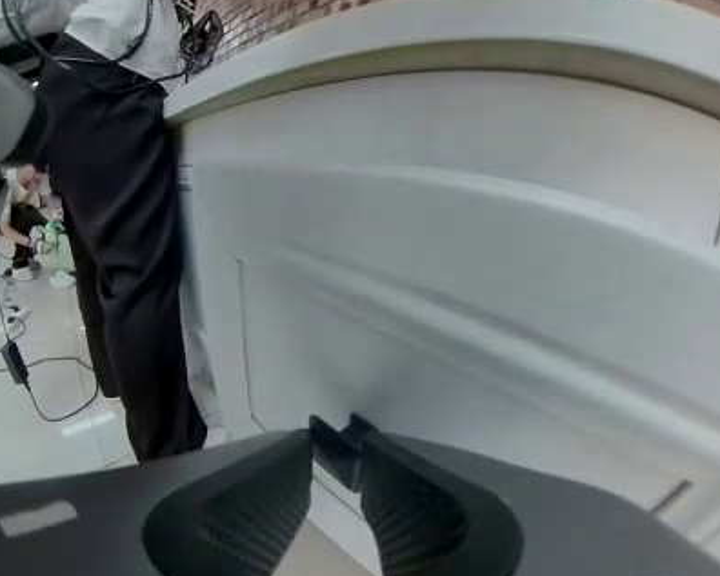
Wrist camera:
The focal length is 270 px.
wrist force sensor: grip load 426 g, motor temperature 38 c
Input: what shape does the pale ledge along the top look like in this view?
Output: a long curved arc
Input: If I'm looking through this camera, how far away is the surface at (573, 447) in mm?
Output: 187 millimetres
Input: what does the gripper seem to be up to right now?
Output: it's pointed at a pale panelled surface with nothing clearly in its jaws, so the exact task isn't clear.
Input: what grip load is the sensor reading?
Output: the grip load reads 426 g.
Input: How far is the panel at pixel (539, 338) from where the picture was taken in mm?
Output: 197 millimetres
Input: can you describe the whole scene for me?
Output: a dark two-fingered gripper is in front of a big pale panelled surface, with some brick pattern showing along the top. someone in black trousers and a white top stands on the left. behind them there's a shiny tiled floor with cables on it and at least one other person further back.
